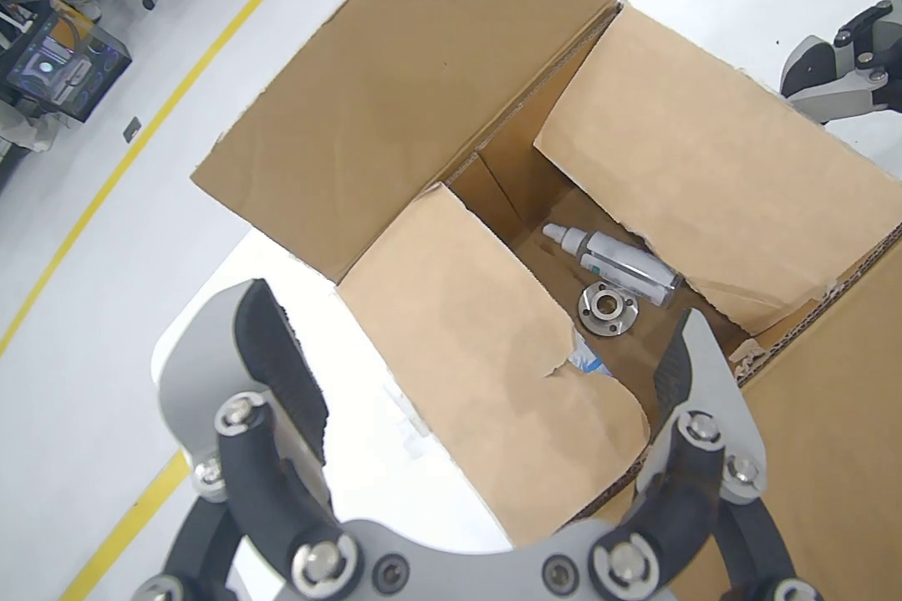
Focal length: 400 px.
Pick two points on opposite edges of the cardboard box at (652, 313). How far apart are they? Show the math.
Real size ≈ 31.0 cm
Edges: (494, 513), (806, 120)
Size in the image = √((806 − 494)² + (513 − 120)²) = 502 px
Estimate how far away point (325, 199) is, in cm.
28.7
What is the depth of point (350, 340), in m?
0.496
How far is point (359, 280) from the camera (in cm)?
31.4
